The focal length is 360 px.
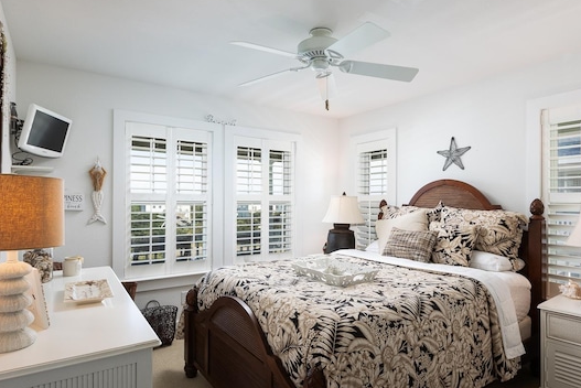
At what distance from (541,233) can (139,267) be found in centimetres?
363

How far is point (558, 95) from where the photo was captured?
2.90 m

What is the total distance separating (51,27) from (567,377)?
4046 mm

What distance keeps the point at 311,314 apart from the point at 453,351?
91 cm

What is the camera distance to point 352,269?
255 cm

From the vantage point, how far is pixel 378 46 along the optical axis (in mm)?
2739

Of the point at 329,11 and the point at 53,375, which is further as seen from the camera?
the point at 329,11

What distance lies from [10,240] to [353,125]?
426 centimetres

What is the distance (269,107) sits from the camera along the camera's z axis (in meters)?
4.50

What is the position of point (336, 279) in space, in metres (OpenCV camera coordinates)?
(0.29, 0.54, 2.26)

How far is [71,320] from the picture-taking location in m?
1.59

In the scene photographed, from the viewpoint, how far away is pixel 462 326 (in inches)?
82.3

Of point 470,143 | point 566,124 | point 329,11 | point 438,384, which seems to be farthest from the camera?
point 470,143

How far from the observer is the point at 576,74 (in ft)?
9.25

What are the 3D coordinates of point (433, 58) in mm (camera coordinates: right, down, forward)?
(1175, -1104, 2982)

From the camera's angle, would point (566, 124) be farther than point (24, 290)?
Yes

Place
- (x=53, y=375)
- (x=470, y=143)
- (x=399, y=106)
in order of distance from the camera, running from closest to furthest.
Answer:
(x=53, y=375)
(x=470, y=143)
(x=399, y=106)

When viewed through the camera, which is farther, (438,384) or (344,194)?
(344,194)

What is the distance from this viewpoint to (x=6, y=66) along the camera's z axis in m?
2.19

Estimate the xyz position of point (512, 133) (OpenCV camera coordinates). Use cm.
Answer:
(197, -53, 321)

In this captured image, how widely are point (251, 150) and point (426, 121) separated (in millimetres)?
2000

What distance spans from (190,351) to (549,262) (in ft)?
9.60

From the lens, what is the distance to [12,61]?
284 cm
